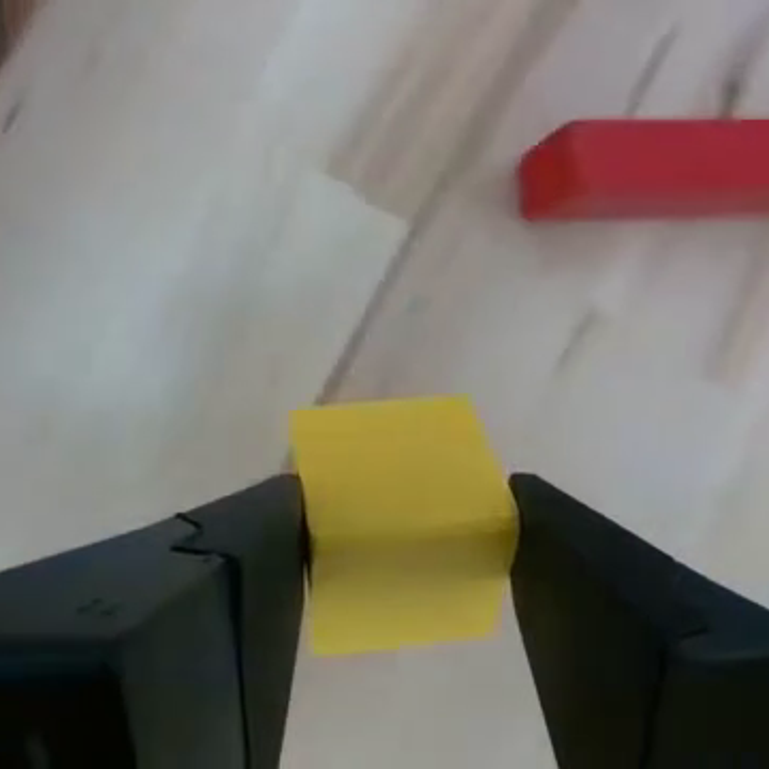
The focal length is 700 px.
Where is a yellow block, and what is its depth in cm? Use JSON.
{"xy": [409, 503], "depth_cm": 9.4}
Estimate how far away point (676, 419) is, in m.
0.158
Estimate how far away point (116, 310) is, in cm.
13.9
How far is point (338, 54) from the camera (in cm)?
14.3
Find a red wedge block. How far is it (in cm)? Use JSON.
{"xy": [614, 169], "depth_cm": 13.0}
